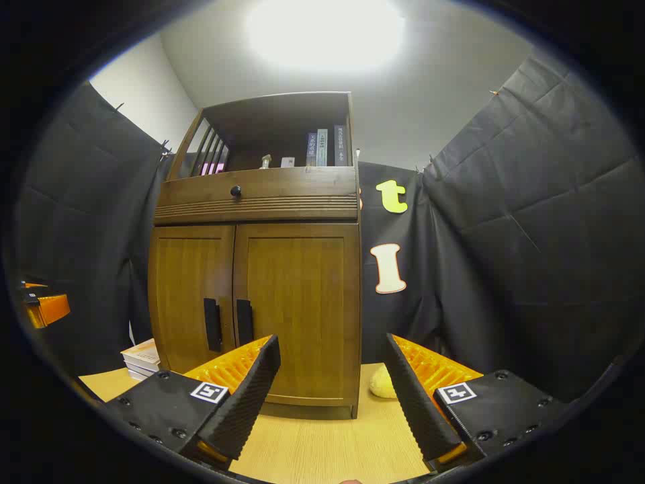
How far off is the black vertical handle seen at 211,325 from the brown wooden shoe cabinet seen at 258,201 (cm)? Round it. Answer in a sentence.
A string stretched from the brown wooden shoe cabinet seen at 258,201 to the black vertical handle seen at 211,325 would measure 33 centimetres.
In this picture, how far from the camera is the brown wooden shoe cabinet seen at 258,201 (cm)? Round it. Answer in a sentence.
The brown wooden shoe cabinet seen at 258,201 is at a depth of 47 centimetres.
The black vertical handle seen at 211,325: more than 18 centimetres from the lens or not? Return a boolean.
True
